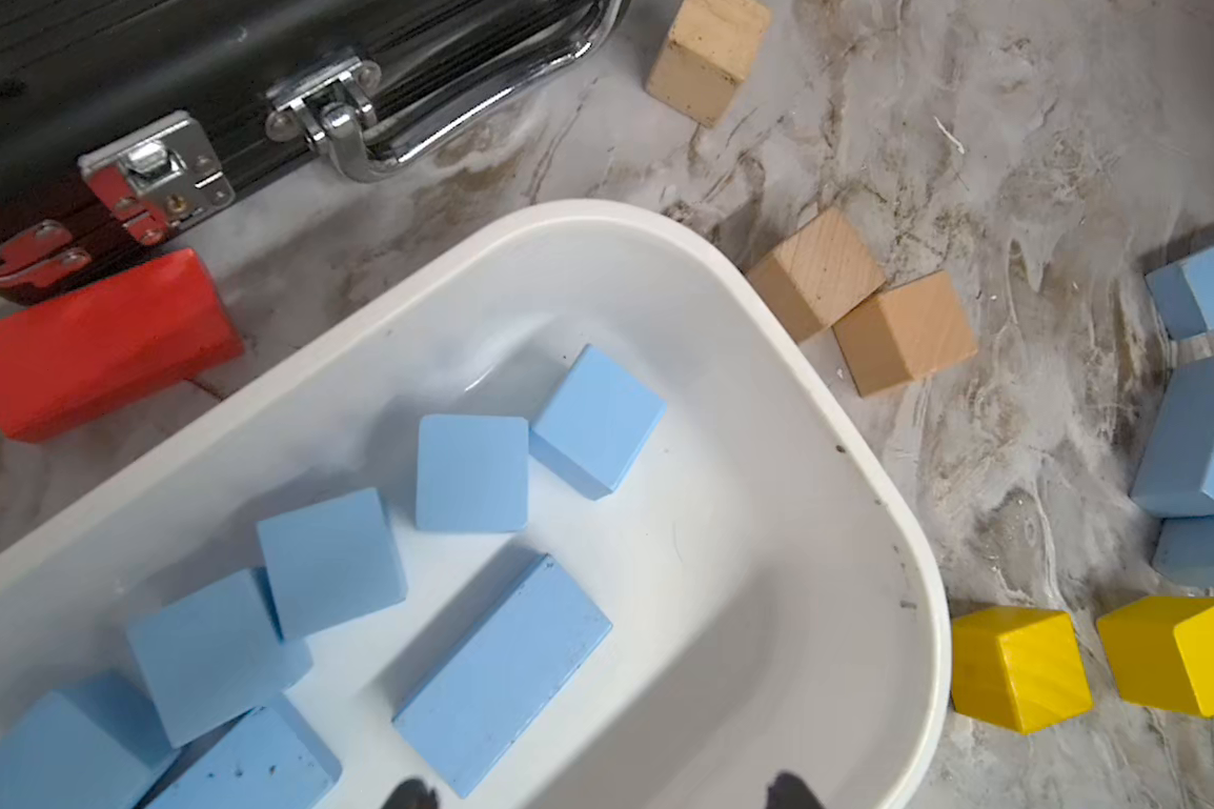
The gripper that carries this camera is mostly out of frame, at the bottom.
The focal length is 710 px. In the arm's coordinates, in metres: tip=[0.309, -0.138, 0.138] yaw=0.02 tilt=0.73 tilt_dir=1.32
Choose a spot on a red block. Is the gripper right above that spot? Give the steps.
Red block: at (86, 352)
Going straight down, the gripper lands at: (517, 688)
Offset right in the image: about -0.117 m
Offset up in the image: about 0.083 m
Image right, in the arm's axes = (cos(yaw), sin(yaw)) = (cos(0.02), sin(0.02)) = (1.000, 0.020)
Image up, in the arm's axes = (-sin(yaw), cos(yaw)) = (-0.020, 1.000)
Move = offset right * image right + offset up * image up = -0.117 * (1.000, 0.020) + 0.083 * (-0.020, 1.000) = (-0.119, 0.081) m
Target = tip + move = (0.309, -0.138) + (-0.119, 0.081) = (0.190, -0.057) m
Length of the move = sqrt((-0.119)^2 + 0.081^2) = 0.144 m
Lined up (within 0.02 m)? 0.144 >= 0.02, so no
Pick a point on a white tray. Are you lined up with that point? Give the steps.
White tray: at (753, 563)
Going straight down, the gripper lands at: (517, 688)
Offset right in the image: about 0.079 m
Offset up in the image: about 0.032 m
Image right, in the arm's axes = (cos(yaw), sin(yaw)) = (cos(0.02), sin(0.02)) = (1.000, 0.020)
Image up, in the arm's axes = (-sin(yaw), cos(yaw)) = (-0.020, 1.000)
Move = offset right * image right + offset up * image up = 0.079 * (1.000, 0.020) + 0.032 * (-0.020, 1.000) = (0.078, 0.034) m
Target = tip + move = (0.309, -0.138) + (0.078, 0.034) = (0.387, -0.104) m
Length of the move = sqrt(0.078^2 + 0.034^2) = 0.085 m
Lined up (within 0.02 m)? 0.085 >= 0.02, so no
